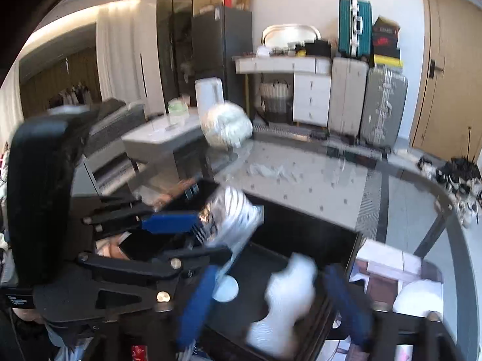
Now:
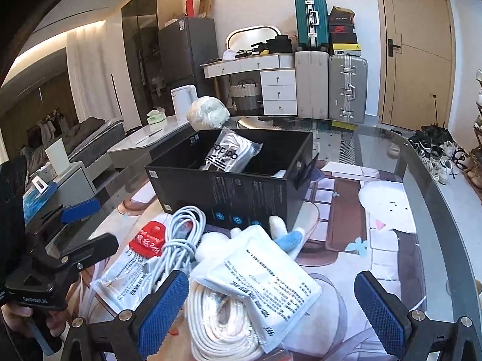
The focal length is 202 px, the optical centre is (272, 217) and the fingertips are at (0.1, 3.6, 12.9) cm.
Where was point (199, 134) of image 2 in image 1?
[199, 183]
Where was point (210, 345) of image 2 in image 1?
out of view
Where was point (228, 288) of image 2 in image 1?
out of view
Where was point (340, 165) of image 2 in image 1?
[379, 250]
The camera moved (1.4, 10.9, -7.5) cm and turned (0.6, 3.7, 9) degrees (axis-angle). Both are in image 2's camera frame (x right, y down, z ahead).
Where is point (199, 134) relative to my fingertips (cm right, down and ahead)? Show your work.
Same point in image 1: (199, 183)
Lens distortion: too large to triangulate
Depth ~ 28.0 cm
Right of the camera ~ -11.4 cm
Down from the camera ~ -13.0 cm
Offset = (right, down, depth) - fingertips = (-11.4, -13.0, 28.0) - (0.1, 3.6, 12.9) = (-11.5, -16.6, 15.1) cm
Between the fingers? no
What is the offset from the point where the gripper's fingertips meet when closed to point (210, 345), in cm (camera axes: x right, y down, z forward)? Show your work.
Same point in image 1: out of view, so can't triangulate
Depth ~ 11.3 cm
Right of the camera ~ -4.2 cm
Down from the camera ~ 8.8 cm
Offset = (right, down, depth) - fingertips = (-4.2, 8.8, 11.3) - (0.1, 3.6, 12.9) = (-4.3, 5.2, -1.6) cm
Between the fingers? no
